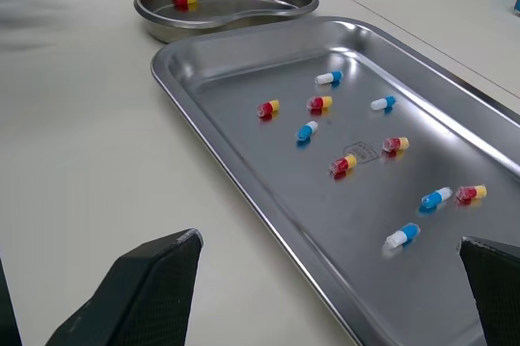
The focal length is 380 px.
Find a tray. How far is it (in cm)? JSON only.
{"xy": [224, 8], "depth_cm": 38.9}
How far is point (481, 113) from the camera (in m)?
0.278
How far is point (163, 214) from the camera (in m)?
0.205
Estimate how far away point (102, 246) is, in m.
0.188
